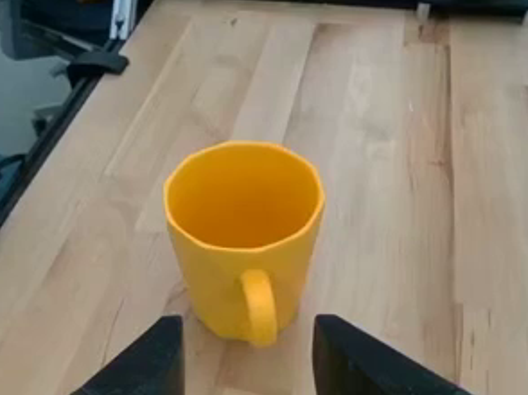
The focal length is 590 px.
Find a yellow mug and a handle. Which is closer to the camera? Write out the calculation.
Yellow mug: at (243, 187), depth ≈ 36.2 cm
Handle: at (254, 279), depth ≈ 30.0 cm
Depths: 30.0 < 36.2
Closer to the camera: handle
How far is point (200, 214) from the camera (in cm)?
35.8
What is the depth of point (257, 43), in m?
0.616
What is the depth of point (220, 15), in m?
0.663
